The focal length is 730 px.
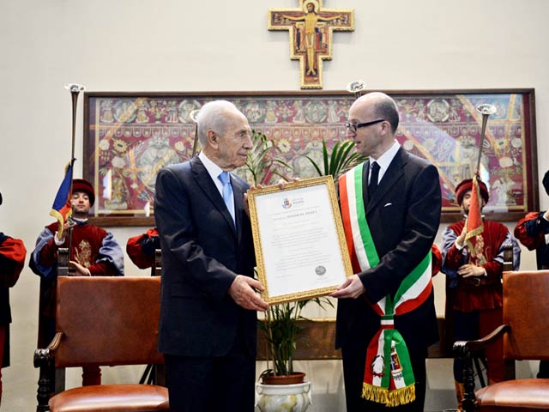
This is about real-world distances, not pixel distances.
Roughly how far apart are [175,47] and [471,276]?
2.81 m

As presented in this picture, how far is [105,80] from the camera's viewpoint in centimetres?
559

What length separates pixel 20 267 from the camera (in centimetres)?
462

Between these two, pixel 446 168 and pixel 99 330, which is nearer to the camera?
pixel 99 330

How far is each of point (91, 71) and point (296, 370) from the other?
2.74 meters

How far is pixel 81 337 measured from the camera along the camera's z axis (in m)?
3.17

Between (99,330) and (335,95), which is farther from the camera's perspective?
(335,95)

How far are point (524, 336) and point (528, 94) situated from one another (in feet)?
9.39

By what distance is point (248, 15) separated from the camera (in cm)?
567

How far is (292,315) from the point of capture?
5164mm

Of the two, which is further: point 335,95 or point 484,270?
point 335,95

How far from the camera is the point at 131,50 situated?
562cm

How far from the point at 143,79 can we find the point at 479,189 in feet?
8.65

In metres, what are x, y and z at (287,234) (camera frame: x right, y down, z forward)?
(0.05, 0.11, 2.75)

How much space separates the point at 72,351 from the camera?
3141mm

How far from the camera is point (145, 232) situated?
17.8 feet

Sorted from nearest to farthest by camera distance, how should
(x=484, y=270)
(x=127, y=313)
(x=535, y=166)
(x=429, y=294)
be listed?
(x=429, y=294) → (x=127, y=313) → (x=484, y=270) → (x=535, y=166)

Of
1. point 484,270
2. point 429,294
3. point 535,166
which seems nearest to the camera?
point 429,294

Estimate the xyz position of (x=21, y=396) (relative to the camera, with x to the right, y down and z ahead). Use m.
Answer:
(-1.85, 1.39, 5.30)

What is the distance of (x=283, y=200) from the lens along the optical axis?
2797mm

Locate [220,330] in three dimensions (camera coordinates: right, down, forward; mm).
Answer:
(-188, 438, 2551)

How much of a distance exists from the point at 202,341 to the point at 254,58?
11.5 feet

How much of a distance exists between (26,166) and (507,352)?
381cm
